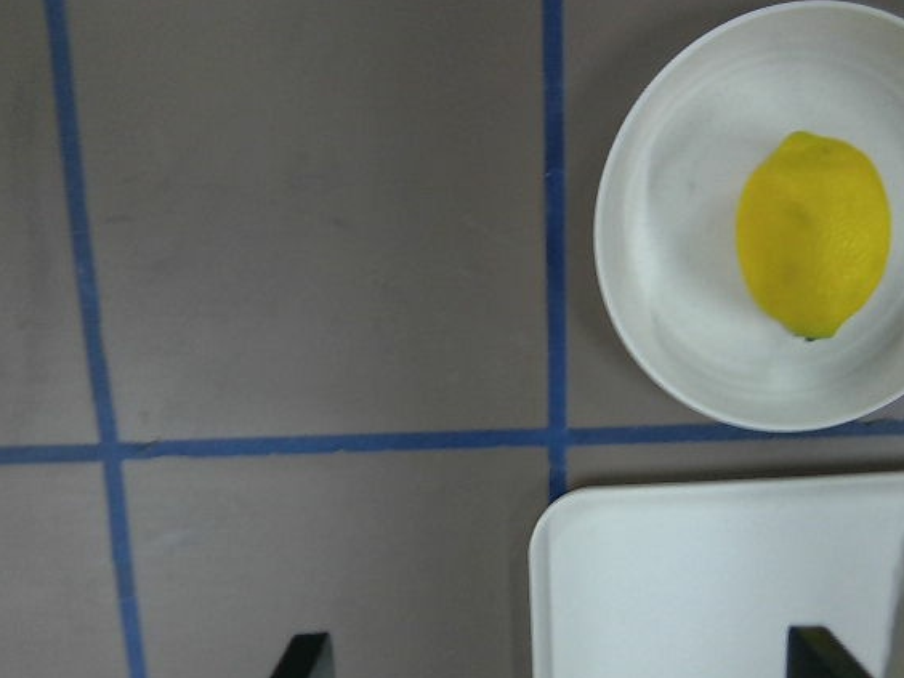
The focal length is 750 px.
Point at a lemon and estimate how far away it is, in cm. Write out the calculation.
Position in the image: (811, 217)
Edges: (752, 173), (874, 289)
Size in pixels = √((874 − 752)² + (289 − 173)²) = 168 px
Actual size ≈ 7.3 cm
Depth = focal length × actual size ÷ size in pixels = 750 × 7.3 ÷ 168 = 32.6 cm
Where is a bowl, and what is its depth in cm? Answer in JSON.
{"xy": [837, 69], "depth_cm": 35.8}
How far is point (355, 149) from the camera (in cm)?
36.7
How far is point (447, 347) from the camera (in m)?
0.39
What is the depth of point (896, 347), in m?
0.38
